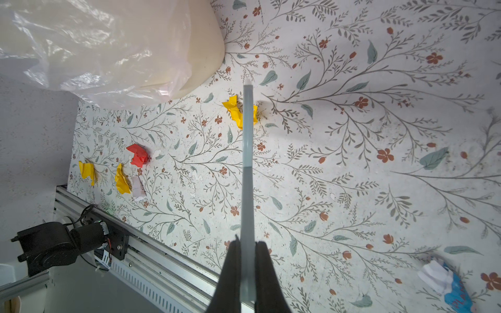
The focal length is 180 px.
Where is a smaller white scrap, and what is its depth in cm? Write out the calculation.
Position in the image: (138, 191)
Endpoints: (132, 177), (141, 199)
Span in pixels = √((141 - 132)² + (199 - 177)²) = 24 px
Real span ≈ 5.6 cm
Distance = focal length × real span / span in pixels = 180 × 5.6 / 24 = 42.0 cm
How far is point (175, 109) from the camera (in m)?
0.40
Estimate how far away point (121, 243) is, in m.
0.44
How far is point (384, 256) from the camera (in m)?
0.23
